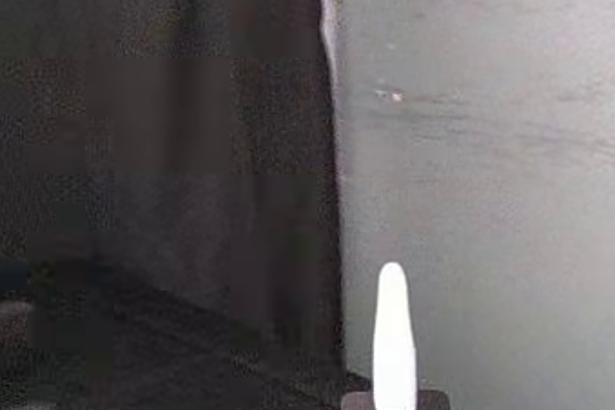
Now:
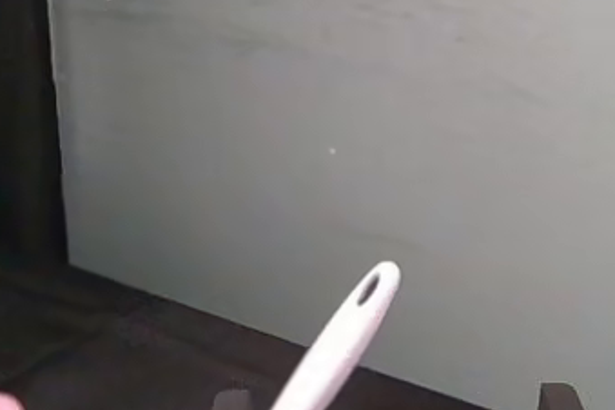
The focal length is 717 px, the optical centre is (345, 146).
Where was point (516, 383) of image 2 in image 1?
out of view
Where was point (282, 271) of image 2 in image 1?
[593, 396]
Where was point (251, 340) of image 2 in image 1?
out of view
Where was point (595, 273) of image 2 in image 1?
out of view
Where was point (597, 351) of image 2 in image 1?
out of view
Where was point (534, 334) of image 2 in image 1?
out of view
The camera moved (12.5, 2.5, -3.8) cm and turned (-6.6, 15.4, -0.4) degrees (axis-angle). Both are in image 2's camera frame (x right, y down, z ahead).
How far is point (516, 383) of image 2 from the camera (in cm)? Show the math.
In image 1: out of view, so can't triangulate
Depth: about 76.9 cm
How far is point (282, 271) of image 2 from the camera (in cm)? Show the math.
In image 1: (593, 396)
Lens distortion: small
With the camera's turn undone = (593, 396) rotated by (6.6, -15.4, 0.4) degrees = (385, 297)
Parallax in x = 385 - 282 = 103 px
Pixels from centre = 385 - 345 = 40 px
Depth = (focal length * move right - pixels from centre * move ahead) / parallax = (717 * 12.5 - 40 * (-3.8)) / 103 = (8962.5 - (-152)) / 103 = 9114.5 / 103 = 88.5 cm
